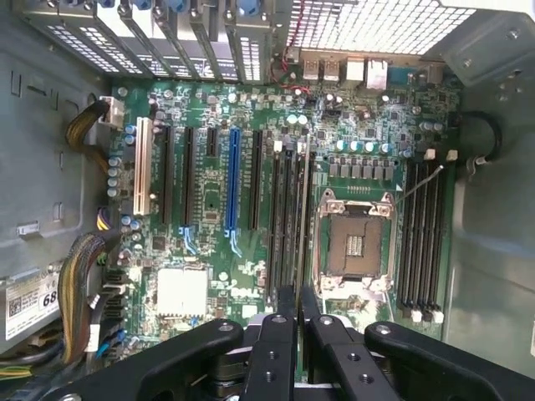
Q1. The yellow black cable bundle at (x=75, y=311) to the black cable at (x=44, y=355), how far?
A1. around 4 cm

